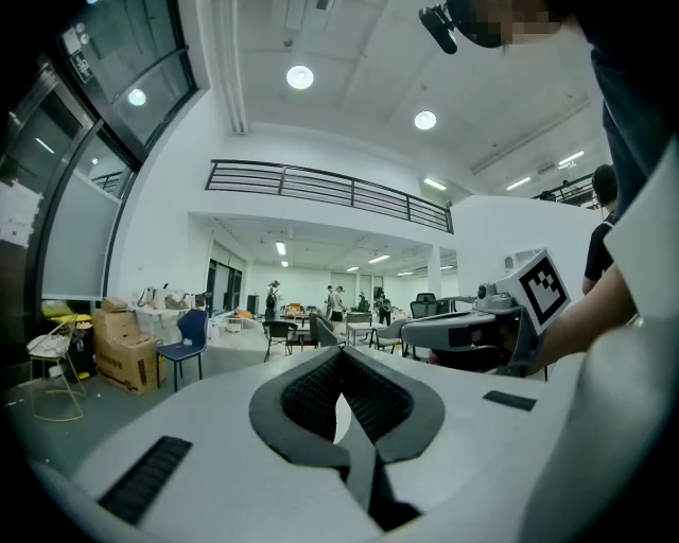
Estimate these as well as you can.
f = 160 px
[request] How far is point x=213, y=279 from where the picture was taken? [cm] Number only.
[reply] 413
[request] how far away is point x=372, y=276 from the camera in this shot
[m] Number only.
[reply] 6.01
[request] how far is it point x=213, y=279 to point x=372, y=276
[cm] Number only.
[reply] 543
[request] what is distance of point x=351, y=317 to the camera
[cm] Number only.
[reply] 485
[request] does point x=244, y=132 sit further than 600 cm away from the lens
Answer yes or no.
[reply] no
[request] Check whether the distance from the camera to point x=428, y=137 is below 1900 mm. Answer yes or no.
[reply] no
